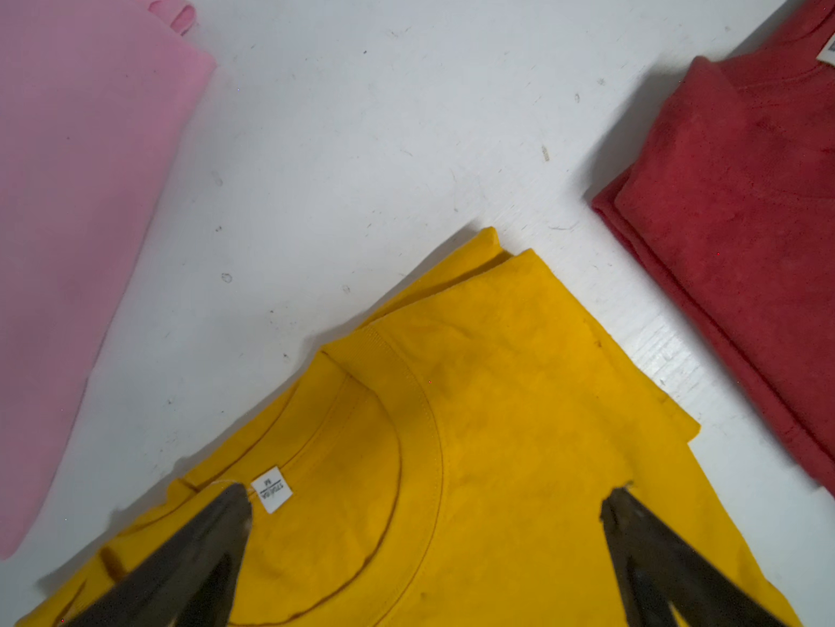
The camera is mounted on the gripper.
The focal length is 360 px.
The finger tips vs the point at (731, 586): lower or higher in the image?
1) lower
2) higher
2
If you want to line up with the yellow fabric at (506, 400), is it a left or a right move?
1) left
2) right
2
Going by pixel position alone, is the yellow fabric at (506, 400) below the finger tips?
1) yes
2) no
2
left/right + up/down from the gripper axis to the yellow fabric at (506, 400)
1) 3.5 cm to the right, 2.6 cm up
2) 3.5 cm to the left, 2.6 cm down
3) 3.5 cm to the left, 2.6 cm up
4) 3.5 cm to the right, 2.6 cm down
4
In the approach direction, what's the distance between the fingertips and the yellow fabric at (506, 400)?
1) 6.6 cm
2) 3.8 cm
1
